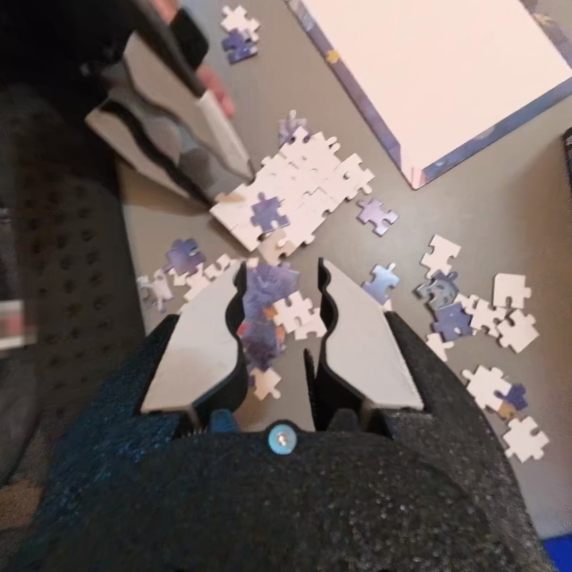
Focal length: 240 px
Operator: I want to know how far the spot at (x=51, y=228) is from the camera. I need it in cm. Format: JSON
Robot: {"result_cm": 22.2}
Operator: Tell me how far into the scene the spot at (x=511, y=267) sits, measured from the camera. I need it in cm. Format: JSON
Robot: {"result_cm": 23.0}
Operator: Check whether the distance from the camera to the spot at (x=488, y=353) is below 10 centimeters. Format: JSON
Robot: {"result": false}
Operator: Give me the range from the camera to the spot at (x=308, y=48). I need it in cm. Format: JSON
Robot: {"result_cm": 25.1}
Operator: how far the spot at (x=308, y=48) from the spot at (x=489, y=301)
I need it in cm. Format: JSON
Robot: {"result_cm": 31.4}
